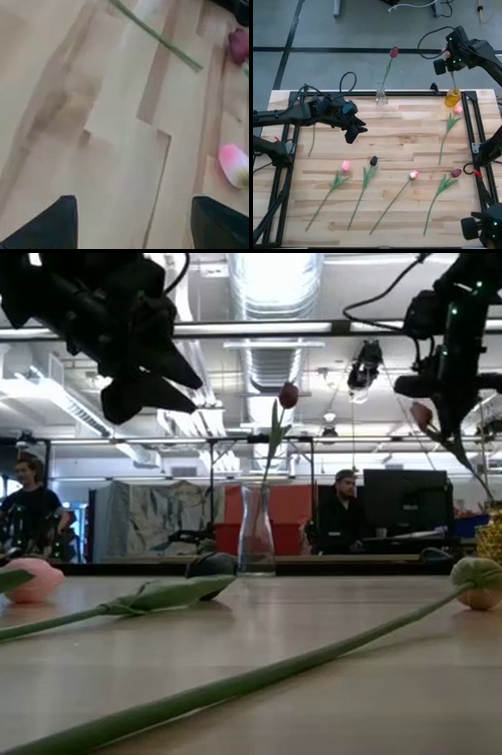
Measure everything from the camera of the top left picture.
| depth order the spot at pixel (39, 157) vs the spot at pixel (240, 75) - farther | spot at pixel (240, 75) |
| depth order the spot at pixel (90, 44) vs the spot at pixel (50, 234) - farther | spot at pixel (90, 44) |
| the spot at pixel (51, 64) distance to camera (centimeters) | 38.4 |
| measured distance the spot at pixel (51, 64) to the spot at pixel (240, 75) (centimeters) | 25.9 |
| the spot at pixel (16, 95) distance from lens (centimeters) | 34.6 |
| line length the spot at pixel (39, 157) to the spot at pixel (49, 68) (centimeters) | 10.2 |
